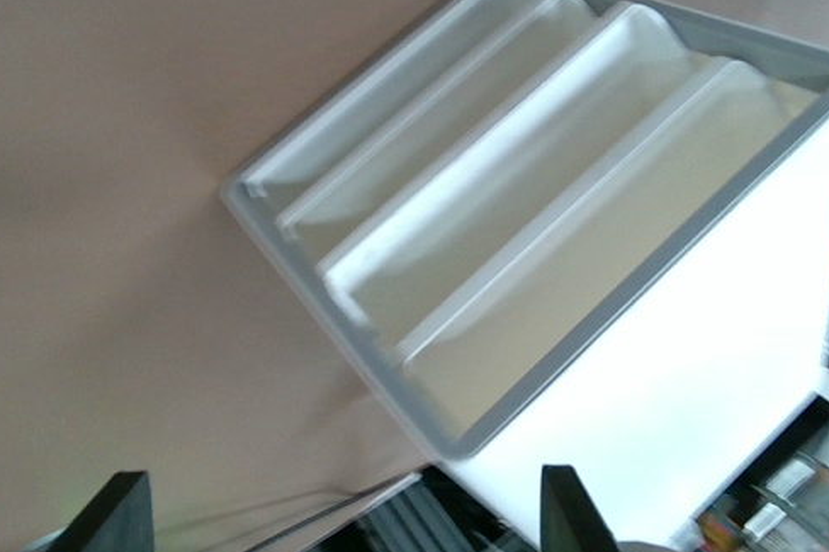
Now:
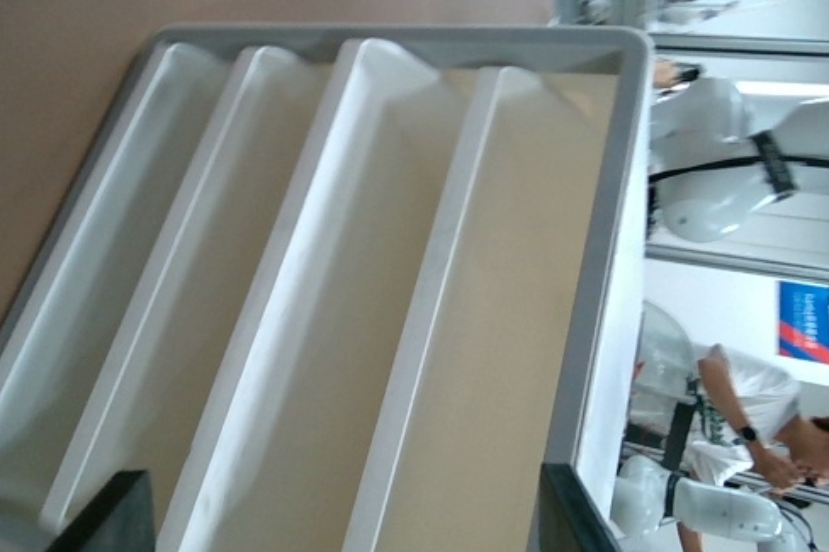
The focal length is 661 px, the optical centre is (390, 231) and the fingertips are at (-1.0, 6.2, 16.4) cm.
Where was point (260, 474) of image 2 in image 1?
[412, 266]
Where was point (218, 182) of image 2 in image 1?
[477, 66]
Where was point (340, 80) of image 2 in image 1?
[599, 26]
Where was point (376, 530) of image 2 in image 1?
[447, 321]
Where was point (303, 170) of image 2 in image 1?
[538, 76]
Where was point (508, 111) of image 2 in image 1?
[728, 99]
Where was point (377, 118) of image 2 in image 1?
[621, 69]
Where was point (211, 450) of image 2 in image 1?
[381, 221]
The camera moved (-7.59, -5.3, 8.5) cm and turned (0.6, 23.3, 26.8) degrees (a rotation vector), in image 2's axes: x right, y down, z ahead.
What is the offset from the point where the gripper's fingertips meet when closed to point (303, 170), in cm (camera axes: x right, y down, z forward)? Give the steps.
In image 1: (538, 76)
Lens distortion: small
With the camera's turn undone = (538, 76) rotated by (-0.6, -23.3, -26.8) degrees = (189, 93)
Parallax in x = 189 - 303 = -114 px
Pixels from centre = 189 - 390 = -201 px
Depth = (focal length * move right - pixels from centre * move ahead) / parallax = (661 * (-7.59) - (-201) * 8.5) / (-114) = (-5016.99 - (-1708.5)) / (-114) = -3308.49 / (-114) = 29.0 cm
Right of the camera = (x - centre x) * depth / focal length = (303 - 390) * 29.0 / 661 = -3.8 cm
Down from the camera = (y - centre y) * depth / focal length = (170 - 231) * 29.0 / 661 = -2.7 cm
From the fingertips = (right, down, depth) - fingertips = (-3.8, -2.7, 29.0) - (-1.0, 6.2, 16.4) = (-2.8, -8.9, 12.6) cm
Between the fingers? no
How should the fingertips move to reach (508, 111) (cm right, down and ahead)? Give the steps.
In image 1: (728, 99)
Lens distortion: small
With the camera's turn undone = (728, 99) rotated by (-0.6, -23.3, -26.8) degrees = (360, 51)
Parallax in x = 360 - 508 = -148 px
Pixels from centre = 360 - 390 = -30 px
Depth = (focal length * move right - pixels from centre * move ahead) / parallax = (661 * (-7.59) - (-30) * 8.5) / (-148) = (-5016.99 - (-255)) / (-148) = -4761.99 / (-148) = 32.2 cm
Right of the camera = (x - centre x) * depth / focal length = (508 - 390) * 32.2 / 661 = 5.7 cm
Down from the camera = (y - centre y) * depth / focal length = (111 - 231) * 32.2 / 661 = -5.8 cm
From the fingertips = (right, down, depth) - fingertips = (5.7, -5.8, 32.2) - (-1.0, 6.2, 16.4) = (6.7, -12.0, 15.8) cm
Between the fingers? no
